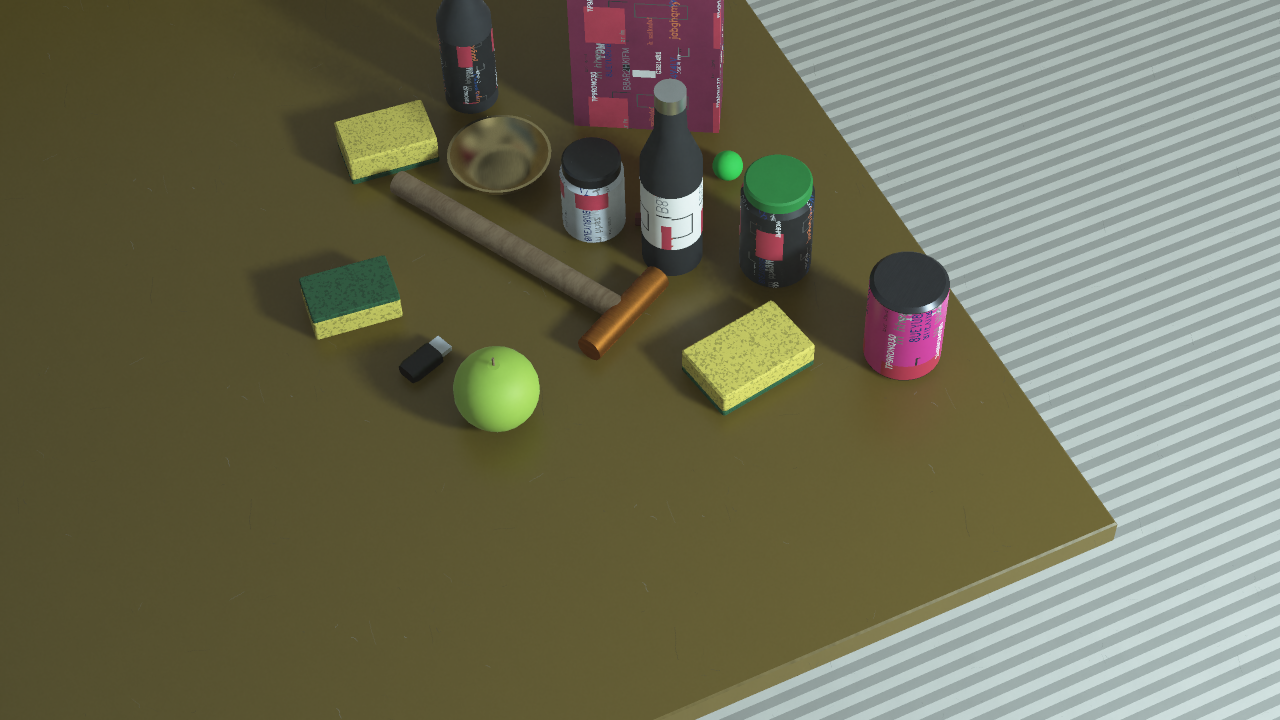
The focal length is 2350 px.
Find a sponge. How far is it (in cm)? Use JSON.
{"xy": [747, 357], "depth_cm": 220.9}
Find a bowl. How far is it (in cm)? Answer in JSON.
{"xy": [499, 154], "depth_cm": 240.4}
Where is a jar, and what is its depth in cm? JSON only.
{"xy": [592, 190], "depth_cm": 227.1}
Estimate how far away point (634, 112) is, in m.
2.406
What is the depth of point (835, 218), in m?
2.349
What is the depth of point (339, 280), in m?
2.271
